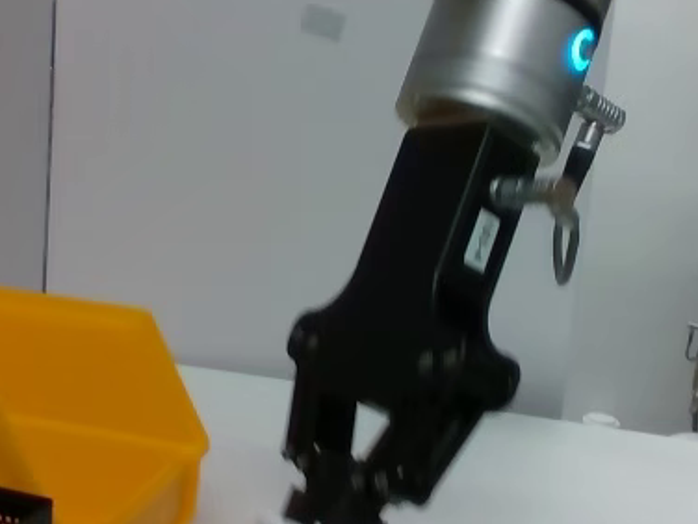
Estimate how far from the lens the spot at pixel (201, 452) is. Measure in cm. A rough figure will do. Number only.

53

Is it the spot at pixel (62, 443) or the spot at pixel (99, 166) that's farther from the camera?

spot at pixel (99, 166)

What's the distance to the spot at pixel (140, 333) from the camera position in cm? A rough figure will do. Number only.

53

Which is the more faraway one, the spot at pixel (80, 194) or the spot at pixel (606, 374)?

spot at pixel (606, 374)

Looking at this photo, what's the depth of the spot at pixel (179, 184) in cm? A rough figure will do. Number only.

83

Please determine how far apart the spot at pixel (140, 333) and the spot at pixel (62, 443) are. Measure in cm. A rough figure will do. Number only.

7

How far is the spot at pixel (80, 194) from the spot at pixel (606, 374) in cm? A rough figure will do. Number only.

176

